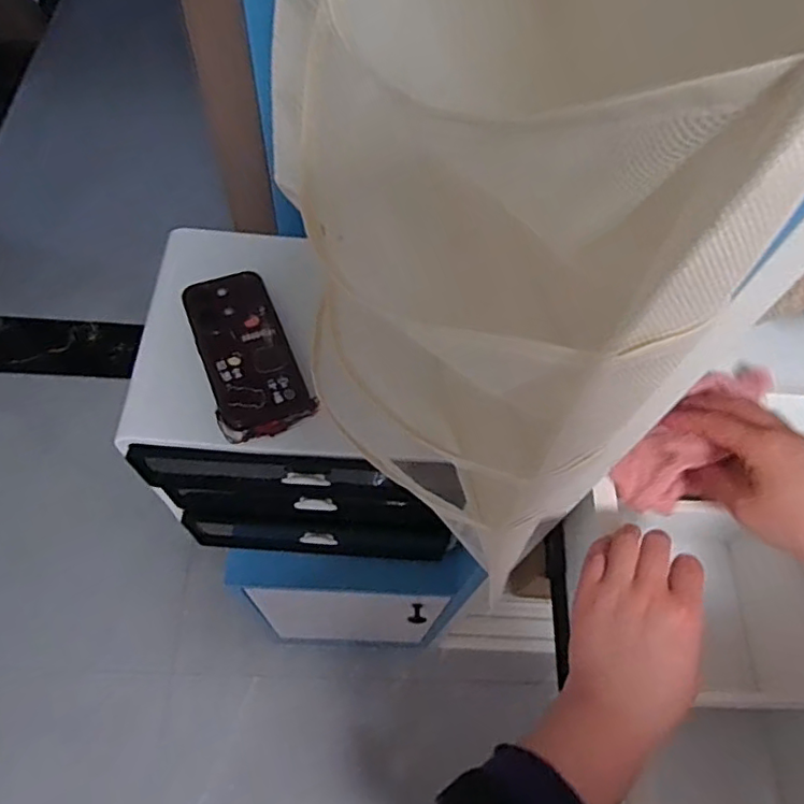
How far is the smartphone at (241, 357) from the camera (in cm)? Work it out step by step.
Edge pixels: (206, 280), (274, 436)
Actual span across the view ~ 15.9 cm
Span in pixels = sqrt((274 - 206)**2 + (436 - 280)**2) = 170 px
Focal length ~ 640 px
Depth = focal length * actual span / span in pixels = 640 * 15.9 / 170 = 59.9 cm
